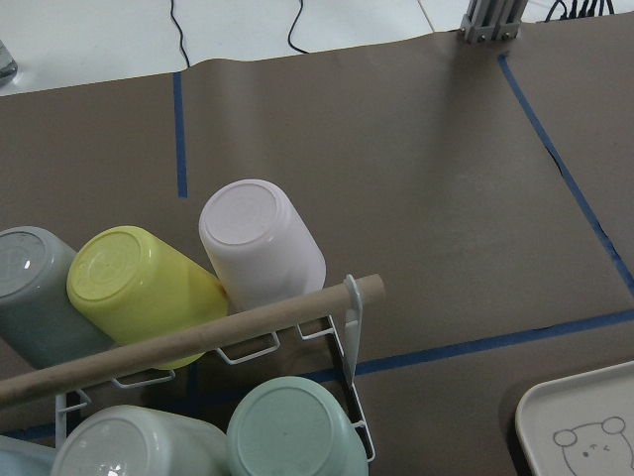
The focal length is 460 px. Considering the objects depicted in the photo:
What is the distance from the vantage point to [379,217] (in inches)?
18.16

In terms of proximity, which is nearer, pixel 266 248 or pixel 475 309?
pixel 266 248

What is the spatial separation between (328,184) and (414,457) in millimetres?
267

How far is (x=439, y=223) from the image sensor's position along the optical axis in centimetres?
45.6

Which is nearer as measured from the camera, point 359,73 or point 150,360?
point 150,360

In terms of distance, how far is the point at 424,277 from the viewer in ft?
1.40

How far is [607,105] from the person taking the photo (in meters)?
0.53

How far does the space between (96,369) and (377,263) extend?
0.906ft

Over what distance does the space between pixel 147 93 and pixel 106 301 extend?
379 mm

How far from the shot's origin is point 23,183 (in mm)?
490

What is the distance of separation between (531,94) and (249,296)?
0.44 meters

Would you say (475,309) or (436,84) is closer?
(475,309)

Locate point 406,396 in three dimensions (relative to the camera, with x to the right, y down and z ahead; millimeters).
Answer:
(73, 127, 375)

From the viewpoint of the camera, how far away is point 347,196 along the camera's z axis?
475 millimetres

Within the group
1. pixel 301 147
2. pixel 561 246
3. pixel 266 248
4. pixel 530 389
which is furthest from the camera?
pixel 301 147

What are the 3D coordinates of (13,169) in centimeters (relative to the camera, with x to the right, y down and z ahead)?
(-33.2, -7.8, 50.1)

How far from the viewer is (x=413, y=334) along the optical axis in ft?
1.31

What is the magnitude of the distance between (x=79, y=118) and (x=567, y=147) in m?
0.55

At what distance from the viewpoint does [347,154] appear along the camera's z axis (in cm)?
50.2

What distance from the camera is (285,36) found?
0.77 meters

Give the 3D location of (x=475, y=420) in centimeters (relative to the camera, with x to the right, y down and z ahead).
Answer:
(12.5, 14.3, 36.4)

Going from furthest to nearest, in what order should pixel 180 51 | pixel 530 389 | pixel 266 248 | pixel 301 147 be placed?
pixel 180 51 → pixel 301 147 → pixel 530 389 → pixel 266 248

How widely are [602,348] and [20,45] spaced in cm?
93.4
